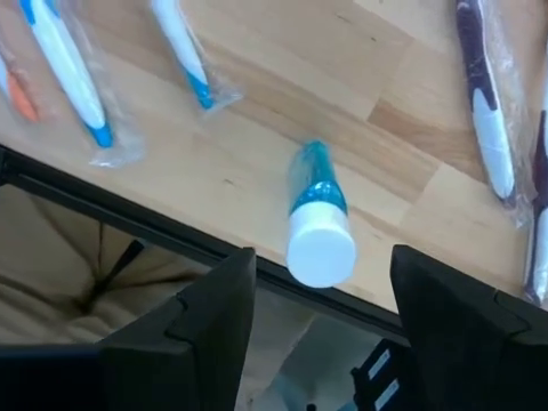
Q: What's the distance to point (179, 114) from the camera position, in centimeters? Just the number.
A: 19.1
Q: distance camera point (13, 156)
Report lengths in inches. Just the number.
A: 8.0
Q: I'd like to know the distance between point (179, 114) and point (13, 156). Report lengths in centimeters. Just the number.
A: 9.3
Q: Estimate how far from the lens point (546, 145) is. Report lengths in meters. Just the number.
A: 0.187
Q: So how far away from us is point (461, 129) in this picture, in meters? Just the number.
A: 0.190
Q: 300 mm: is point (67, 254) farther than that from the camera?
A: Yes
